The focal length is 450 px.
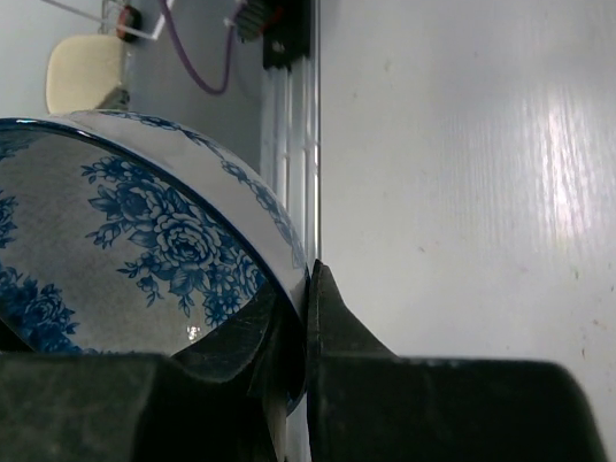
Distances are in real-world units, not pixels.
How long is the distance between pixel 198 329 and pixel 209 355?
0.334ft

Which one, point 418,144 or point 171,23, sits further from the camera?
point 171,23

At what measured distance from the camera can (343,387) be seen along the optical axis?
33mm

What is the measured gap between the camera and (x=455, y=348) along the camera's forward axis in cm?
31.2

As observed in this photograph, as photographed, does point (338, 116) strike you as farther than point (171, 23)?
No

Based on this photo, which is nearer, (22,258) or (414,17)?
(22,258)

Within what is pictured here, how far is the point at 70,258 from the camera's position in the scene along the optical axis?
16.6 cm

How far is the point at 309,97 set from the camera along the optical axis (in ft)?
1.50

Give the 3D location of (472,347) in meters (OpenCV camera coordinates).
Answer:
(0.111, 0.079, 0.304)

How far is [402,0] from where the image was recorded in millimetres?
383

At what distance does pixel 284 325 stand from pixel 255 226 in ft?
0.08

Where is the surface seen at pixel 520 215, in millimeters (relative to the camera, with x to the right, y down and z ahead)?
(138, -10, 290)

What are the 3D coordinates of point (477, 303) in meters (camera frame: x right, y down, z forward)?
(0.115, 0.049, 0.304)

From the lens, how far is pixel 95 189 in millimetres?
151

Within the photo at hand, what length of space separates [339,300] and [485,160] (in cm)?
24.3

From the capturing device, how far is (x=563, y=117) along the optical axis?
276 millimetres

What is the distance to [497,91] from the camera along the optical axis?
1.020 feet

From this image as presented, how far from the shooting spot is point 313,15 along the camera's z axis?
0.46 m

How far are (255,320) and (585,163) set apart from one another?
0.25m

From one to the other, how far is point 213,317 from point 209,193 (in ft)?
0.26

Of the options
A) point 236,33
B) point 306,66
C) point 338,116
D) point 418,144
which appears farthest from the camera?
point 236,33

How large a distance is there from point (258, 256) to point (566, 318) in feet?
0.76

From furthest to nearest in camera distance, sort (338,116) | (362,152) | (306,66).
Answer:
1. (306,66)
2. (338,116)
3. (362,152)
